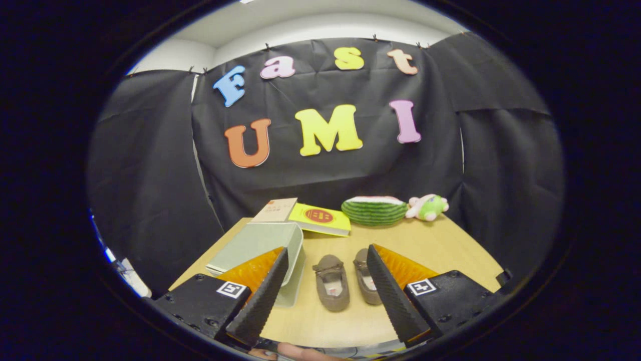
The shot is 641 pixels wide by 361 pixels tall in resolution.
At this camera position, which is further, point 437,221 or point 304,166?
point 304,166

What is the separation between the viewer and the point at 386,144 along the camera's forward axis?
842 millimetres

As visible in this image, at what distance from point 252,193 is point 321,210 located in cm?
48.0

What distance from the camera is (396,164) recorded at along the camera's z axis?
0.871m

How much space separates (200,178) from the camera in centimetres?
88.9

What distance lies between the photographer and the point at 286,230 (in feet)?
1.442

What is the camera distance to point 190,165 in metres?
0.802

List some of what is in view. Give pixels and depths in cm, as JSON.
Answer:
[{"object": "paler book", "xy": [275, 210], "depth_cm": 75.2}, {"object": "light wooden table", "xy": [430, 240], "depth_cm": 50.5}, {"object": "storage box", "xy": [263, 245], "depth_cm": 35.4}, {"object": "watermelon-slice plush", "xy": [373, 209], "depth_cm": 64.3}, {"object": "yellow book", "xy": [320, 219], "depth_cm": 69.3}]

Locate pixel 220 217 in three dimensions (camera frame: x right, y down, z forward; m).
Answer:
(-0.809, 0.313, 1.021)

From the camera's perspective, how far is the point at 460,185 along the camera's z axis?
85.4 centimetres

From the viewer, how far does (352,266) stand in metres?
0.460

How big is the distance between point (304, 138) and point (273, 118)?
0.249m

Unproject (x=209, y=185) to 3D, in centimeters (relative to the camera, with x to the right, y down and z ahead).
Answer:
(-84.9, 2.4, 96.2)

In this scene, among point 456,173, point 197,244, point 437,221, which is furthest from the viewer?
point 456,173

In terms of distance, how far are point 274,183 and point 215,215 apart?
56.8 centimetres

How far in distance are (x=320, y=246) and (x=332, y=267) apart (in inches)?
13.48

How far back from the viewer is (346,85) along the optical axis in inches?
31.37

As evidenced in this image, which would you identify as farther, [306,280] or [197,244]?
[197,244]
